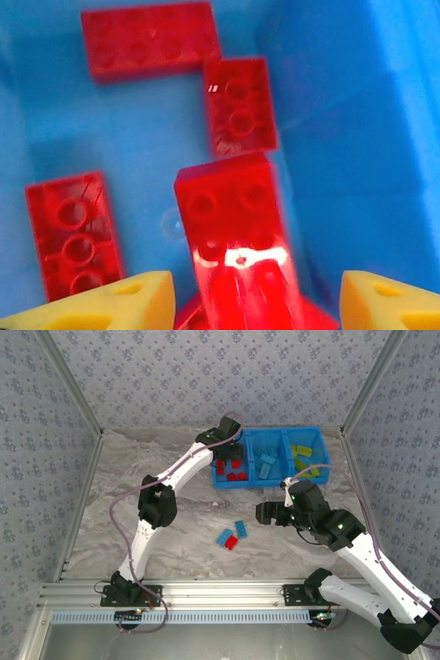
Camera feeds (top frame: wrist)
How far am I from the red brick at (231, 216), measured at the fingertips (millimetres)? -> 48
